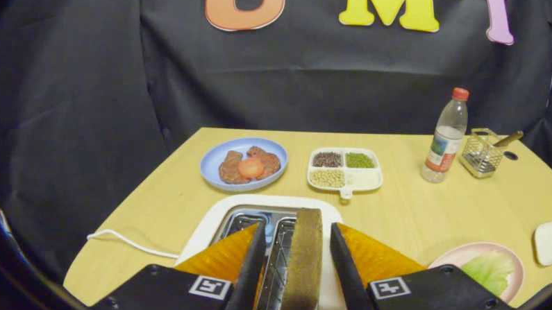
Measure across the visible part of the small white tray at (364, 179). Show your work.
Actual size ≈ 16.7 cm
Edges: (307, 173), (382, 173)
Size in the image = 382 - 307 = 75 px
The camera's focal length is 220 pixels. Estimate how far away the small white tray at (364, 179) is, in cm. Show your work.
Distance from the camera = focal length · actual size / size in the image = 220 · 16.7 / 75 = 49.0 cm
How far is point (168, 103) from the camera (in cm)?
74.3
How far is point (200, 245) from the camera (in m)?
0.128
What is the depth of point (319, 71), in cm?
70.6
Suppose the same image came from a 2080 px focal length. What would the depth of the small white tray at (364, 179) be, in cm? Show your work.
Distance from the camera = focal length · actual size / size in the image = 2080 · 16.7 / 75 = 463.1 cm
